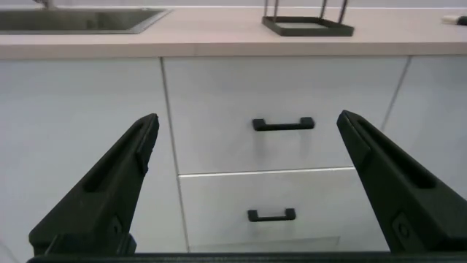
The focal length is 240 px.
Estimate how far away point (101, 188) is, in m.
0.084
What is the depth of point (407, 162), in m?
0.089
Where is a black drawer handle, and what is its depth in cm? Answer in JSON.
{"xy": [307, 121], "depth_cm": 39.5}
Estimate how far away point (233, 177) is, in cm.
45.4
